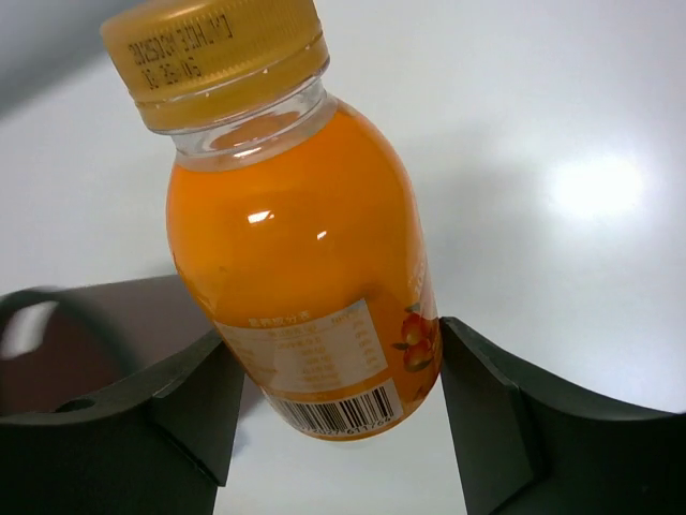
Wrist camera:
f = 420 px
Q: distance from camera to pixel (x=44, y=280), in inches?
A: The camera is 26.0 inches from pixel (x=44, y=280).
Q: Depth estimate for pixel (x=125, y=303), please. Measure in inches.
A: Its depth is about 12.3 inches.
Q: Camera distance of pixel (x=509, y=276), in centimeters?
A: Pixel (x=509, y=276) sits about 40.3 centimeters away.
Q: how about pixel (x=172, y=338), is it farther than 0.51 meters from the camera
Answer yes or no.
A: no
